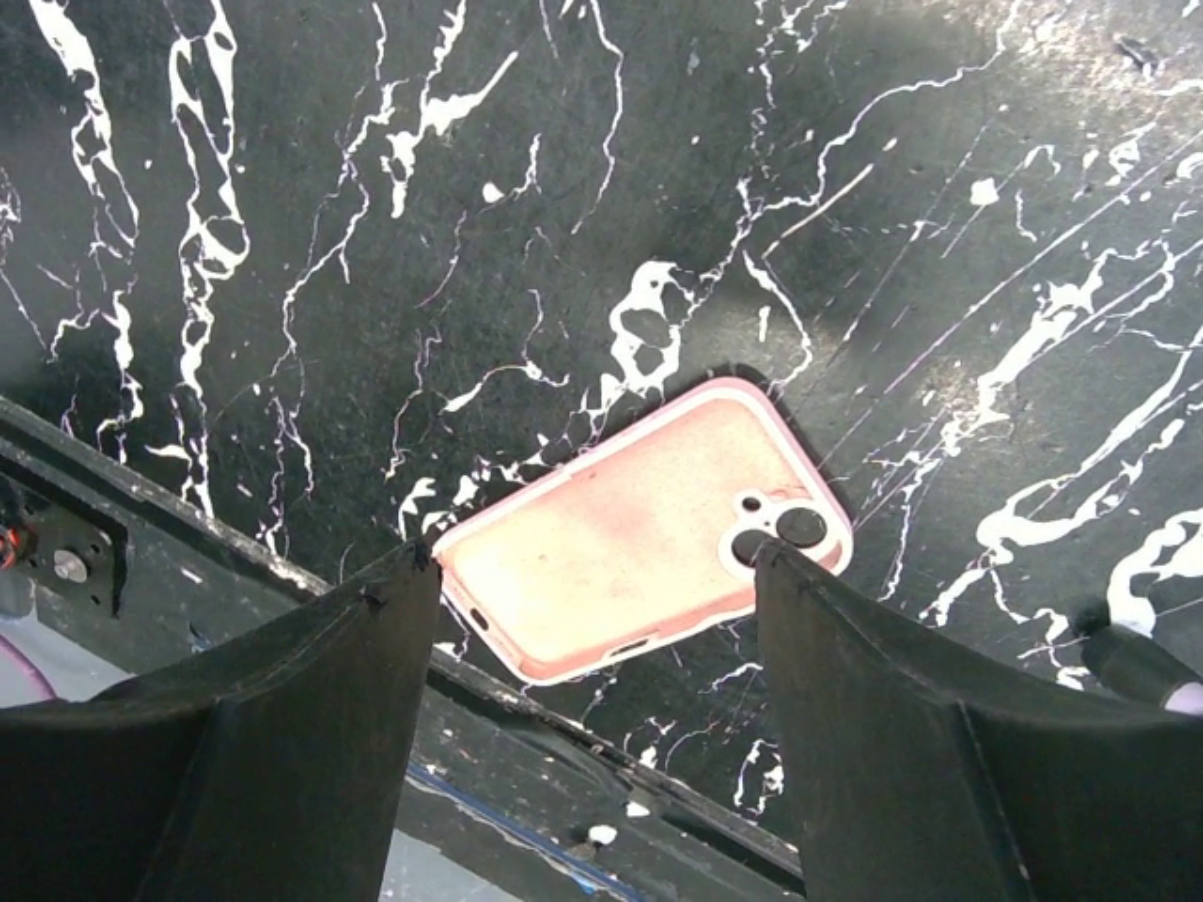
### 6.1 cm wide hole, the phone pass or not
Nope.

### how far away is the phone from the camera in this shot
26.9 cm.

